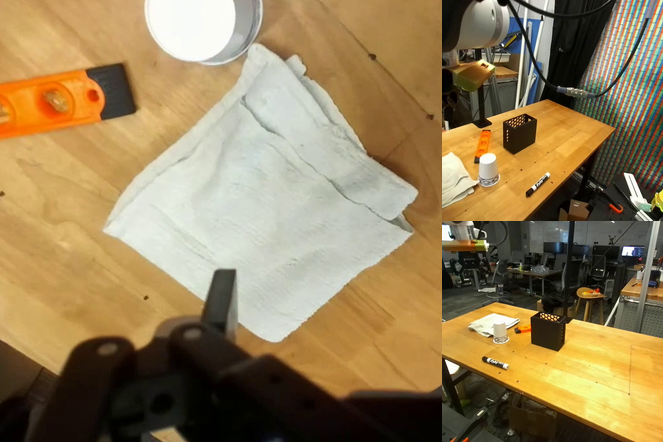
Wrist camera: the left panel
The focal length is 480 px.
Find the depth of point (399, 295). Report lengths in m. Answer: 0.44m
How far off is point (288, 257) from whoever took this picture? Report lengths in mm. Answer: 426mm
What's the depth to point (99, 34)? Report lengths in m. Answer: 0.38m
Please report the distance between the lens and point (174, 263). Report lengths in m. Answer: 0.45m
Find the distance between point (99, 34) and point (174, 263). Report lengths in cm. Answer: 20cm
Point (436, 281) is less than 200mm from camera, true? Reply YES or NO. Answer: NO
